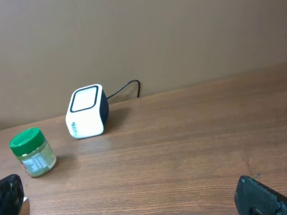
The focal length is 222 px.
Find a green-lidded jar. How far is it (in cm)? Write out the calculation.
Position in the image: (33, 152)
Endpoints: (21, 132), (46, 171)
Size in pixels = √((46 - 21)² + (171 - 132)²) = 46 px
Actual size ≈ 9.6 cm
Distance from the camera = focal length × actual size / size in pixels = 222 × 9.6 / 46 = 46.3 cm
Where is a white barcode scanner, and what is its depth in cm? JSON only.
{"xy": [86, 112], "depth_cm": 51.4}
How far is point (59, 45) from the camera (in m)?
0.62
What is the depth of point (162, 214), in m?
0.29
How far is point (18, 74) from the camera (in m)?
0.68
